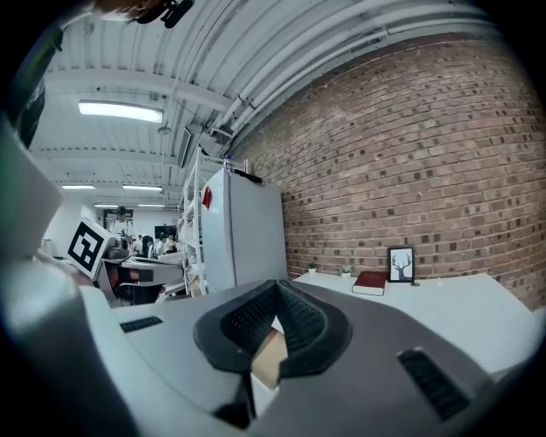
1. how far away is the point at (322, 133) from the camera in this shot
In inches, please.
Around 35.2 in.
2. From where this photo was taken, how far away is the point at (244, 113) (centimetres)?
Approximately 127.1 cm.
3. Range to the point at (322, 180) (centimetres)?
About 91.5 cm from the camera.
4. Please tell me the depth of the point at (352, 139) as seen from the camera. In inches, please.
29.0 in or so.
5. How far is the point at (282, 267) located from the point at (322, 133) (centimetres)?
Looks like 114.8 cm.
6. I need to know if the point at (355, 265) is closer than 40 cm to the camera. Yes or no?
no
